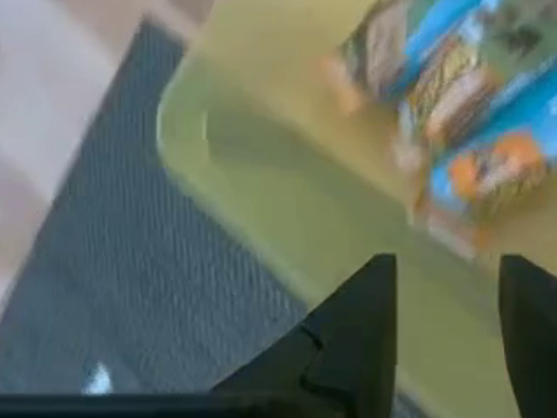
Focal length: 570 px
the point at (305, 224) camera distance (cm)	19.9
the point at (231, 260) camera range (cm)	27.2
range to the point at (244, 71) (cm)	21.3
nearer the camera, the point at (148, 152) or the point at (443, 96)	point at (443, 96)
